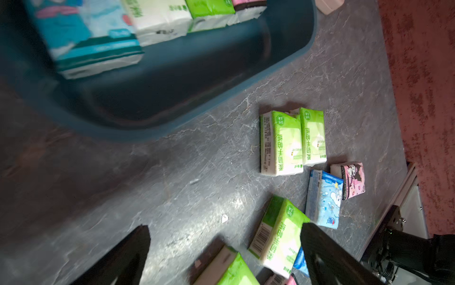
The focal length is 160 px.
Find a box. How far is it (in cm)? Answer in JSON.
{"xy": [282, 155], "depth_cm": 18.8}
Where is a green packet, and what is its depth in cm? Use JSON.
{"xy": [275, 244], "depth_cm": 17.9}
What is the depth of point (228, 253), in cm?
16.6
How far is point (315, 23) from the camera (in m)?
0.167
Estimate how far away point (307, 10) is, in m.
0.167
